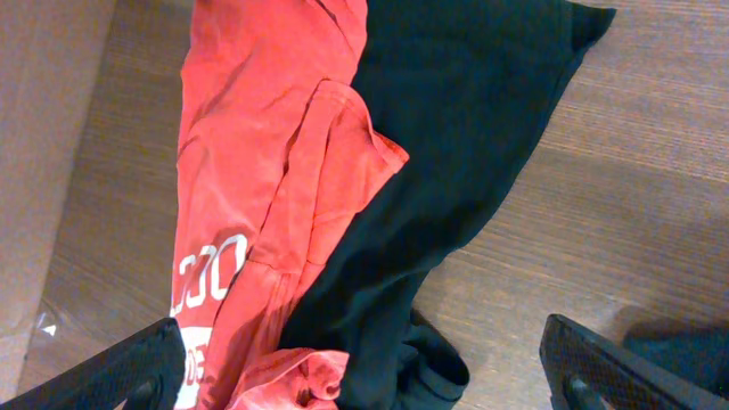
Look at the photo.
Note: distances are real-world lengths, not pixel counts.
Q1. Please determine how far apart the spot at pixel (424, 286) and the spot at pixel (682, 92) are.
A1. A string stretched from the spot at pixel (424, 286) to the spot at pixel (682, 92) would measure 23.8 centimetres.

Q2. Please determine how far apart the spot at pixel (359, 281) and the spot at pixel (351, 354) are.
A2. A string stretched from the spot at pixel (359, 281) to the spot at pixel (351, 354) would measure 5.5 centimetres.

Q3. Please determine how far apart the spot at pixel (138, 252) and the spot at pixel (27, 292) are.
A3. A string stretched from the spot at pixel (138, 252) to the spot at pixel (27, 292) would measure 13.3 centimetres.

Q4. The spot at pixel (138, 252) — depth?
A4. The spot at pixel (138, 252) sits 36.2 centimetres from the camera.

